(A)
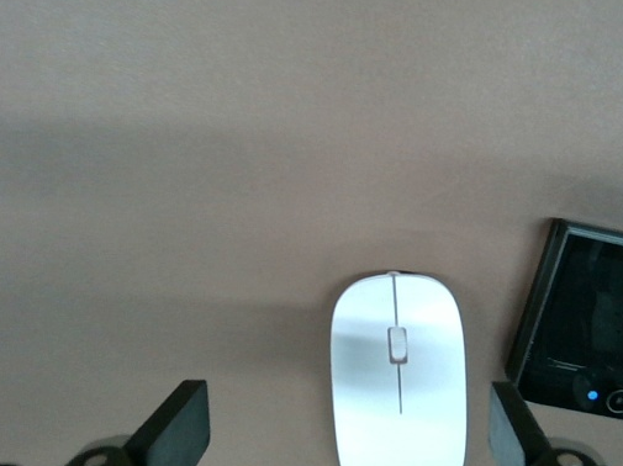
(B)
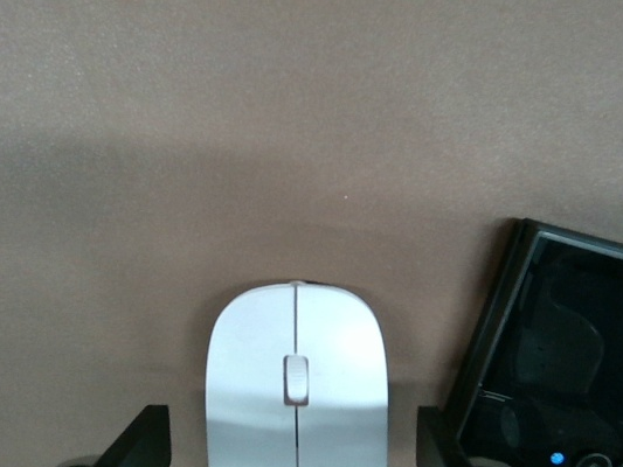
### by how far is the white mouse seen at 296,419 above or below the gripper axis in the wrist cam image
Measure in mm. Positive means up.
18

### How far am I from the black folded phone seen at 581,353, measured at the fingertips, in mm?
101

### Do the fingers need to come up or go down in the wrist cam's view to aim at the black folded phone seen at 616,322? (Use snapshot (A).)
up

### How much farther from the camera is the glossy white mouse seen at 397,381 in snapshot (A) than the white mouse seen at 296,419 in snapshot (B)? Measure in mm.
62

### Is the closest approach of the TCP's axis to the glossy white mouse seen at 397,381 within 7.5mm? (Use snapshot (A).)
No.

